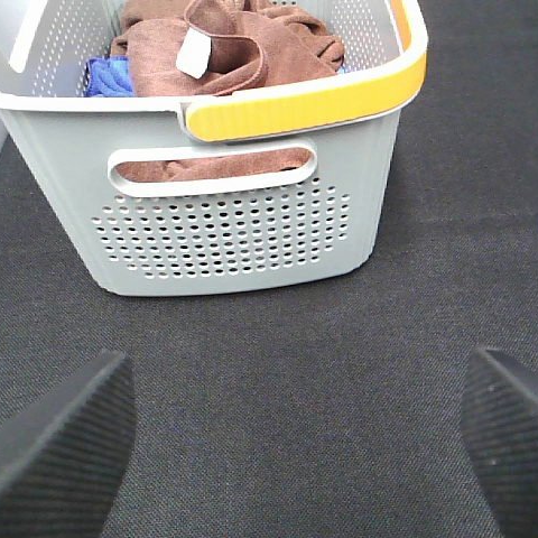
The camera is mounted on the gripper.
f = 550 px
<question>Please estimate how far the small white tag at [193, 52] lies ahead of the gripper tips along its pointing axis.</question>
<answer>37.5 centimetres.</answer>
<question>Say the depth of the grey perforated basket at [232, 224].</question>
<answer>36.3 centimetres.</answer>
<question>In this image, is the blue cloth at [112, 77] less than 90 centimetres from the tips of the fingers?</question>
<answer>Yep.</answer>
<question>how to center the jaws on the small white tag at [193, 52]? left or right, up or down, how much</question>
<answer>7.9 centimetres left, 5.8 centimetres up.</answer>
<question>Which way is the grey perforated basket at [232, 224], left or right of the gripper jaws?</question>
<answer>Left.</answer>
